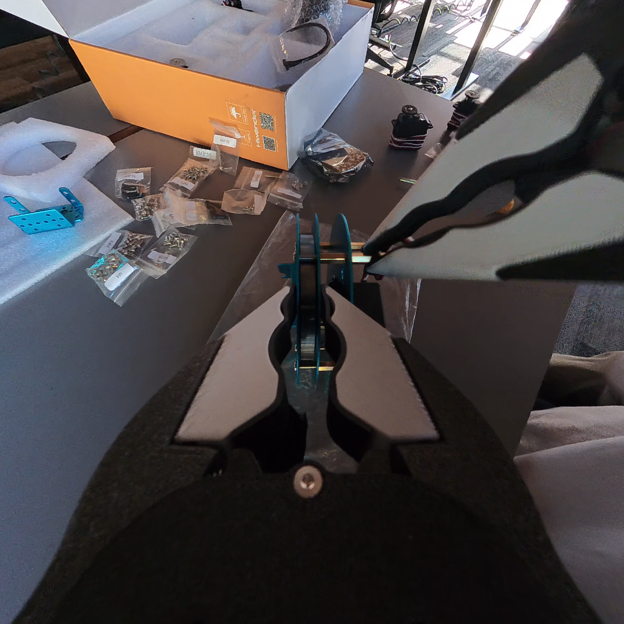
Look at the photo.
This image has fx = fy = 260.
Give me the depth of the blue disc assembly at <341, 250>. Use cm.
about 15.3cm
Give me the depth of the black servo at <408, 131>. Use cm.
about 36.3cm
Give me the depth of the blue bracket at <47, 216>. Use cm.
about 26.7cm
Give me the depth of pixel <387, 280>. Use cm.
about 27.8cm
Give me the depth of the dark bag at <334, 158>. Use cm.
about 33.6cm
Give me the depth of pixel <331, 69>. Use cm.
about 35.6cm
